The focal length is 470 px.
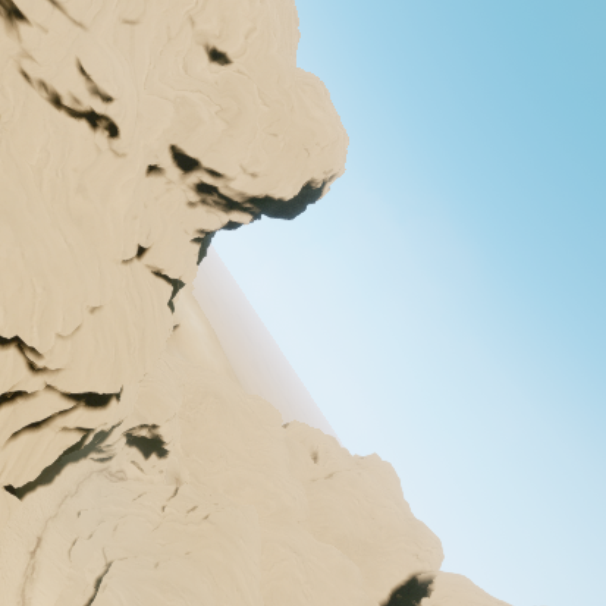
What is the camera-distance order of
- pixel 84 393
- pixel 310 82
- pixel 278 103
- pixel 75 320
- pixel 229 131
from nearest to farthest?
1. pixel 75 320
2. pixel 84 393
3. pixel 229 131
4. pixel 278 103
5. pixel 310 82

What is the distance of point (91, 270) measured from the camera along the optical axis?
30.0 meters

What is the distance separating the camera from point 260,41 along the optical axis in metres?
37.8

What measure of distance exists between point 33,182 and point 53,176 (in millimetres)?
1440

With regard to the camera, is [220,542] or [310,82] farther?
[220,542]

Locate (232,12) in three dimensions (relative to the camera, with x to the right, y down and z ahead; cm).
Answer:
(-588, -2408, 3593)

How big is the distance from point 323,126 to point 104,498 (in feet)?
150

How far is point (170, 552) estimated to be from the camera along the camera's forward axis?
47239mm

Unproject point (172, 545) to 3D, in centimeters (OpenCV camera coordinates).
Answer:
(-1318, 2343, 4789)

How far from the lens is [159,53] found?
33709mm

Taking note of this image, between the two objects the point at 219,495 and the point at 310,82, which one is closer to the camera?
the point at 310,82

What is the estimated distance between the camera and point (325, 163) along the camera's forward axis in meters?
41.8

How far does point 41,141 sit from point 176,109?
990cm

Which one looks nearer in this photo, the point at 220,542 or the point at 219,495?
the point at 220,542

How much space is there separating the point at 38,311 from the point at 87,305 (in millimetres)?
3726

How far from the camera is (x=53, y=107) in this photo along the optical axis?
2927 cm

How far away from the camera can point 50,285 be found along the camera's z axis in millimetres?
27042

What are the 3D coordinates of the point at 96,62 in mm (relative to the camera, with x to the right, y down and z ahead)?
(-13848, -16105, 28413)

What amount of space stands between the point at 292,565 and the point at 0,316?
6480 cm

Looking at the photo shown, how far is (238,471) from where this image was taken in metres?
82.1

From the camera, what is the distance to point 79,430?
34108mm

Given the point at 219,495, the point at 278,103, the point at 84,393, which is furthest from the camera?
the point at 219,495

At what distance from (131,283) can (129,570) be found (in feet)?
88.7
